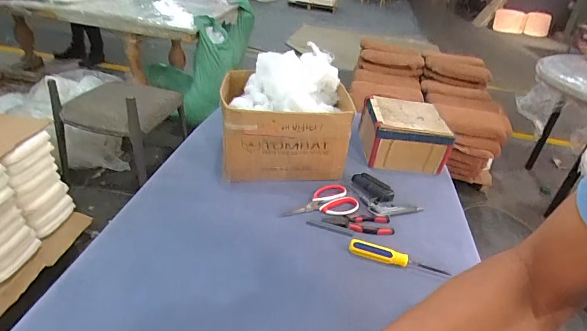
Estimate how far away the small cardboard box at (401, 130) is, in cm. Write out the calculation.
Endpoints: (359, 134), (454, 134)
Actual size: about 26.6 cm
Size in the image = 454 - 359 = 95 px
Focal length: about 360 px
Distance from the camera = focal length * actual size / size in the image = 360 * 26.6 / 95 = 100.8 cm
